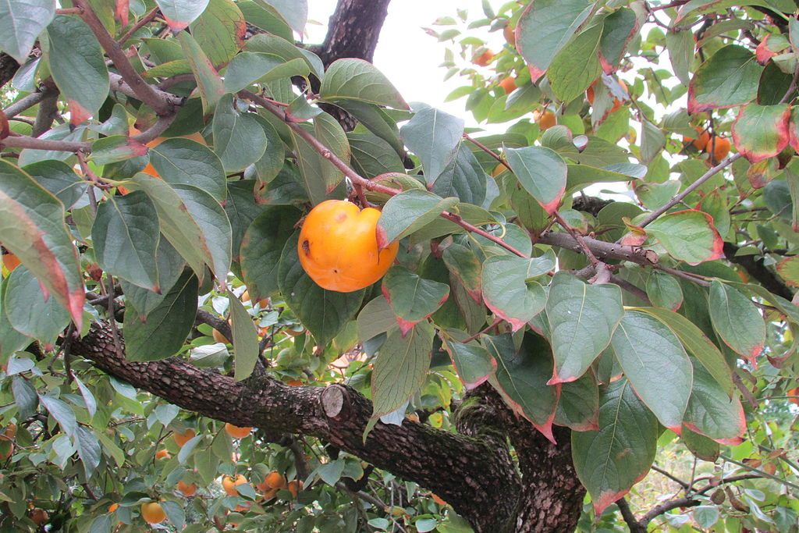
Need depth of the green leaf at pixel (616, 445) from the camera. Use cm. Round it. 69 cm
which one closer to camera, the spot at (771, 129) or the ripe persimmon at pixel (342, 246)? The ripe persimmon at pixel (342, 246)
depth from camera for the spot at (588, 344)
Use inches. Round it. 22 in
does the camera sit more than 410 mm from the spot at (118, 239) Yes
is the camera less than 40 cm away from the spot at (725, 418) No
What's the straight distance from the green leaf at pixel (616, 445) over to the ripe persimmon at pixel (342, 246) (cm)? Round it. 31 cm
